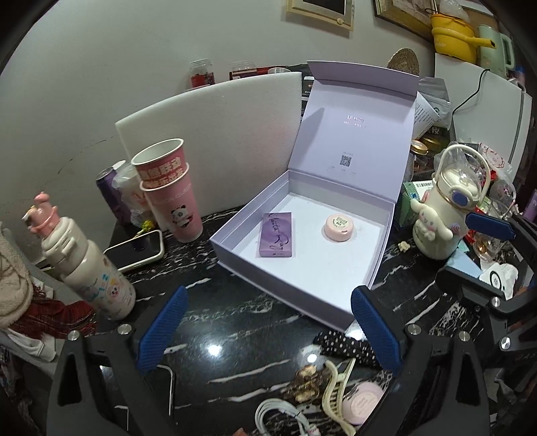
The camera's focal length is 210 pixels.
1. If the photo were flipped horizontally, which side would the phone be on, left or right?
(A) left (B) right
B
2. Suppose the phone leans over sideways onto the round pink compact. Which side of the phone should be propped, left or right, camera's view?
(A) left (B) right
B
